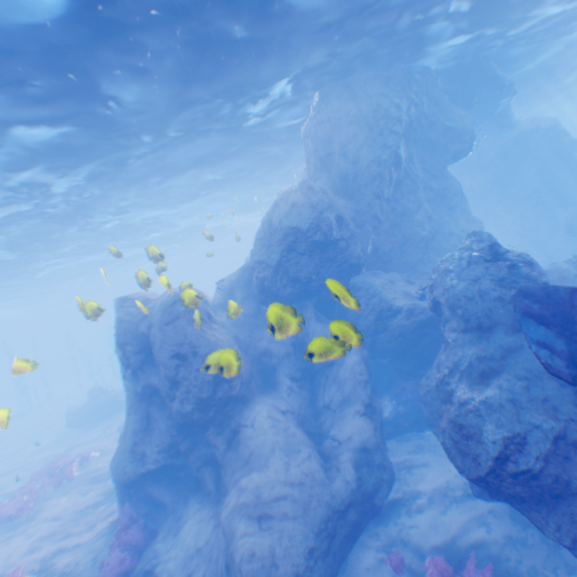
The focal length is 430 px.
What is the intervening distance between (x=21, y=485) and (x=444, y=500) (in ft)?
70.0

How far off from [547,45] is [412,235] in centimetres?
1531

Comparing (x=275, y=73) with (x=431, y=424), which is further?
(x=275, y=73)

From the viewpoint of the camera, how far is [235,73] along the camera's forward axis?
14.1 metres

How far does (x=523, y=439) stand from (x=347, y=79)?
49.6ft

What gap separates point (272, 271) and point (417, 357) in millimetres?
5729

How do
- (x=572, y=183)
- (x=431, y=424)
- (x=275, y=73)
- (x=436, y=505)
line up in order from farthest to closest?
(x=572, y=183) > (x=275, y=73) > (x=431, y=424) > (x=436, y=505)

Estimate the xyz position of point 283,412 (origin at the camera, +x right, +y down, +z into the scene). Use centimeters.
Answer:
(-12, 344, 1229)

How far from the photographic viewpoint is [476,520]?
1044 cm

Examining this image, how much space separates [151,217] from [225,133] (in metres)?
14.4

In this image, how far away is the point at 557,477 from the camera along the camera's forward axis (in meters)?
7.74

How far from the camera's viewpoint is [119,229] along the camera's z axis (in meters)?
32.2

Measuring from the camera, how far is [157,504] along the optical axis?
13.2 m

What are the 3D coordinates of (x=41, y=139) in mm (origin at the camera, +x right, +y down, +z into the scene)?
(-8221, -5043, 14320)

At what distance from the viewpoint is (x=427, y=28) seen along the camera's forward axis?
15315 mm

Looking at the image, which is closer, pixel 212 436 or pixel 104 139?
pixel 212 436

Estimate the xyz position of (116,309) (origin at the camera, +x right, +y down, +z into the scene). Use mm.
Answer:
(-5428, 622, 13891)

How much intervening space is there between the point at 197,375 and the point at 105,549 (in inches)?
248

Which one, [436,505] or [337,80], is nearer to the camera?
[436,505]

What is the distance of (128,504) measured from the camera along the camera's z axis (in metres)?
13.6

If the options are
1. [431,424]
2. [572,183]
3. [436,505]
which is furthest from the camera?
[572,183]

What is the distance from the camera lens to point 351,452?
456 inches

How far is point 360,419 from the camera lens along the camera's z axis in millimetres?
12109
